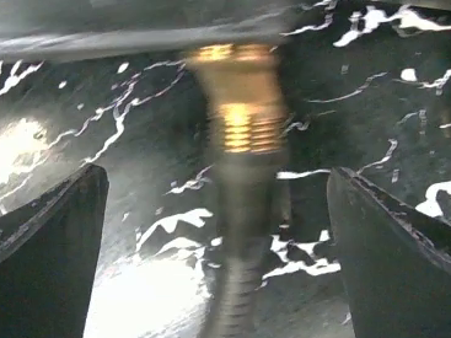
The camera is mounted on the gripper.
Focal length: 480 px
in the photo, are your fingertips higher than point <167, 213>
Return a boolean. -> True.
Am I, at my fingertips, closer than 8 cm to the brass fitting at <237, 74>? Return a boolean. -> True
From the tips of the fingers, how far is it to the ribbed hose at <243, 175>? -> I'd put it at 2.2 cm.
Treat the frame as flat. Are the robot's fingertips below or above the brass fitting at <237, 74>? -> The robot's fingertips appear below the brass fitting at <237, 74> in the frame.
